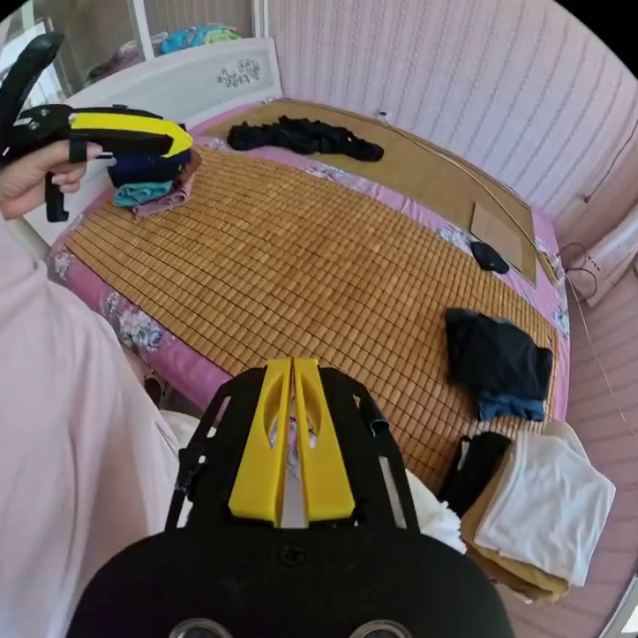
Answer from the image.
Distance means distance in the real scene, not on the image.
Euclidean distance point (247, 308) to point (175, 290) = 0.235 m
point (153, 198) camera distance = 0.749 m
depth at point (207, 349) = 0.578 m
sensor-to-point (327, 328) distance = 0.644 m
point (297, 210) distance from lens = 0.865 m
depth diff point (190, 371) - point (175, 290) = -0.093 m
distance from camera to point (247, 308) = 0.646 m
